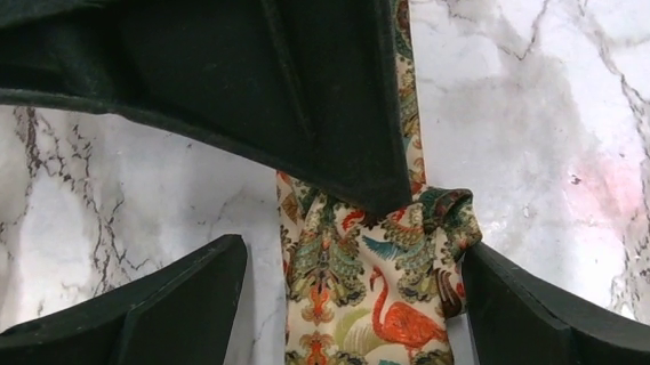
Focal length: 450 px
Give the lateral move that would center the gripper on the cloth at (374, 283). [centimeters] Number only. Count left as positive. -0.8
